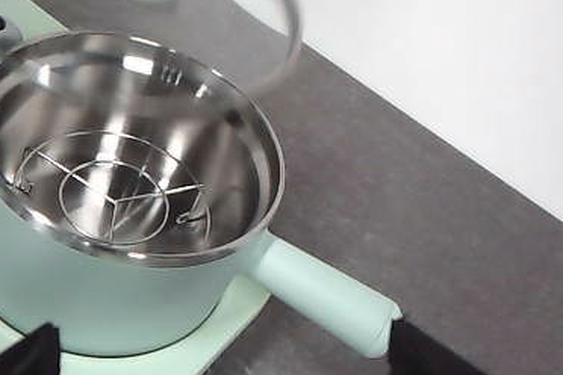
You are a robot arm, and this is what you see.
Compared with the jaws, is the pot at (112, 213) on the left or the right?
left

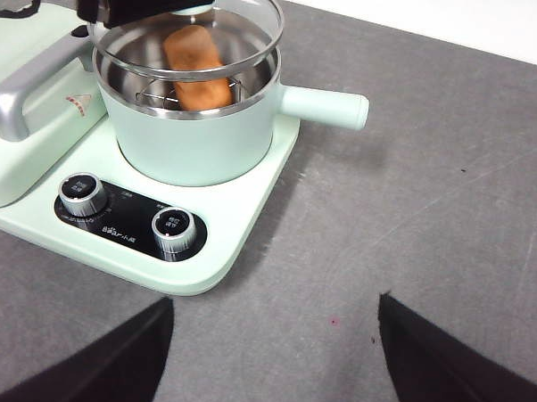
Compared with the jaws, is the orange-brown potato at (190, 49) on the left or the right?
left

